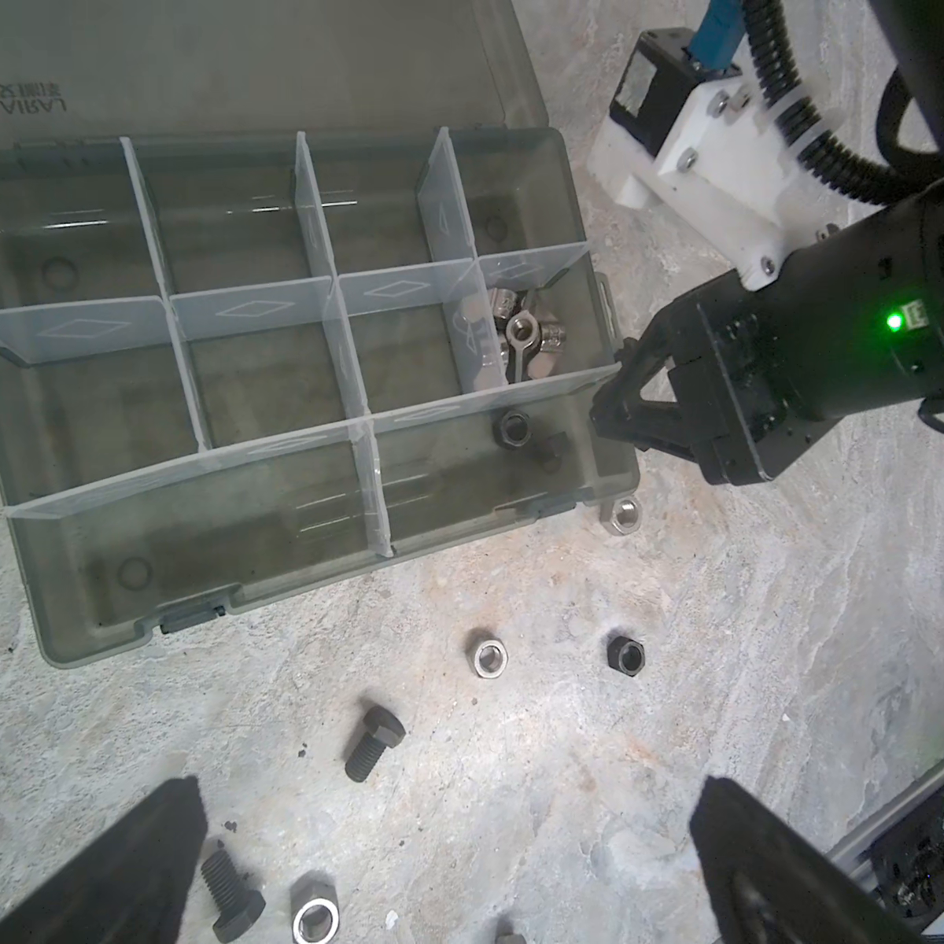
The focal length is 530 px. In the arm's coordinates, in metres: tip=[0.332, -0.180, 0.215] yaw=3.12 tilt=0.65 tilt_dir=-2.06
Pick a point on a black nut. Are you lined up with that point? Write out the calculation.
Black nut: pixel (513, 427)
Where the gripper would land if lowered straight down: (323, 640)
Gap right in the image ~ 0.112 m
Gap up in the image ~ 0.116 m
Image right, in the arm's axes = (cos(yaw), sin(yaw)) = (cos(3.12), sin(3.12)) = (-1.000, 0.022)
Image up, in the arm's axes = (-sin(yaw), cos(yaw)) = (-0.022, -1.000)
Move = gap right * image right + gap up * image up = 0.112 * (-1.000, 0.022) + 0.116 * (-0.022, -1.000) = (-0.115, -0.114) m
Target = tip + move = (0.332, -0.180) + (-0.115, -0.114) = (0.217, -0.294) m
Distance to move = sqrt((-0.115)**2 + (-0.114)**2) = 0.162 m
Lined up (within 0.02 m)? 0.162 >= 0.02, so no
